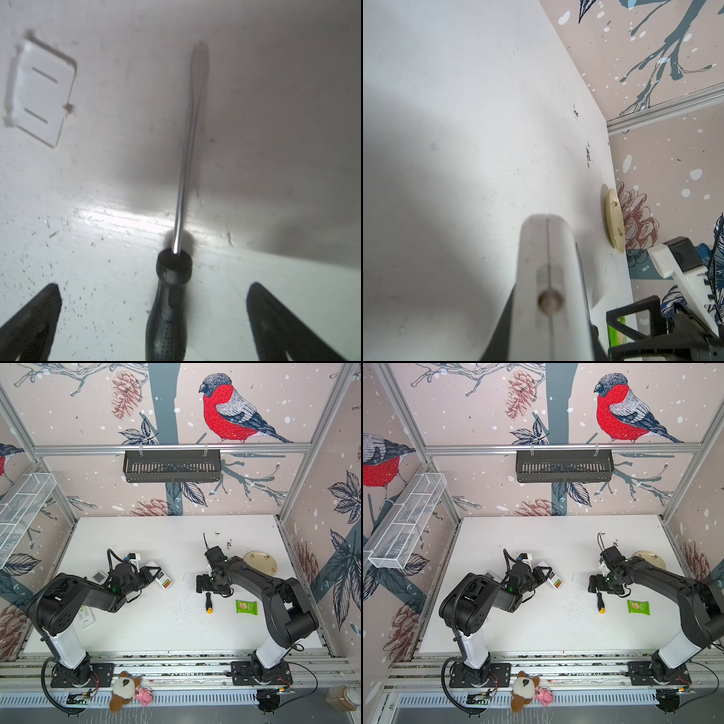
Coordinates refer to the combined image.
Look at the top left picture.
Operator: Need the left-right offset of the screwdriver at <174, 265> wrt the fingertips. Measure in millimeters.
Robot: For the screwdriver at <174, 265>: 12 millimeters right.
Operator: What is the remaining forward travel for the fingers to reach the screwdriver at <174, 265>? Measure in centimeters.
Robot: The screwdriver at <174, 265> is 1.8 centimeters ahead.
